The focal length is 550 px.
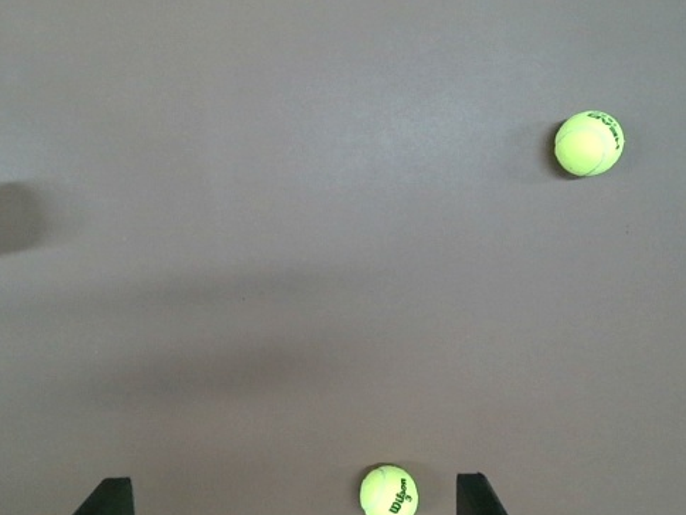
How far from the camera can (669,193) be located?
62.4 centimetres

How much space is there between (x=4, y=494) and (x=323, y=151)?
582 mm

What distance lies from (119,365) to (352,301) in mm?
289

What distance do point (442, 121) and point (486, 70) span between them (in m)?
0.071

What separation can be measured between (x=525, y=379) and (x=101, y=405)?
1.679ft

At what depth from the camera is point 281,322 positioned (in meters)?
0.640

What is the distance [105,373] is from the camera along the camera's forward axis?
647 mm

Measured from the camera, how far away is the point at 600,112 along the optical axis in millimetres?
572

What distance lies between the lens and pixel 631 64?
60.8 centimetres

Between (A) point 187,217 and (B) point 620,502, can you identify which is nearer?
(A) point 187,217

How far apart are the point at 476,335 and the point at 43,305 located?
51.3 centimetres

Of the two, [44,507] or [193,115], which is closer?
[193,115]

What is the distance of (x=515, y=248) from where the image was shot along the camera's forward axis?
63.1cm

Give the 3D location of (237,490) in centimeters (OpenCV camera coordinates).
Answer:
(-13.2, 28.9, 66.5)

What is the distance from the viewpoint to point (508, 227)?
0.628 m

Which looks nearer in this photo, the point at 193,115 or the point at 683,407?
the point at 193,115

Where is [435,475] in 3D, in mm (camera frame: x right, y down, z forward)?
(114, 269, 664)

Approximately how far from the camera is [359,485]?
0.665 meters

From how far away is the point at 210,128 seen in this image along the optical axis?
0.613m

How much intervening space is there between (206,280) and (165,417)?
0.179 m

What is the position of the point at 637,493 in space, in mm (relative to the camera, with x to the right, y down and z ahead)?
(364, 292, 668)
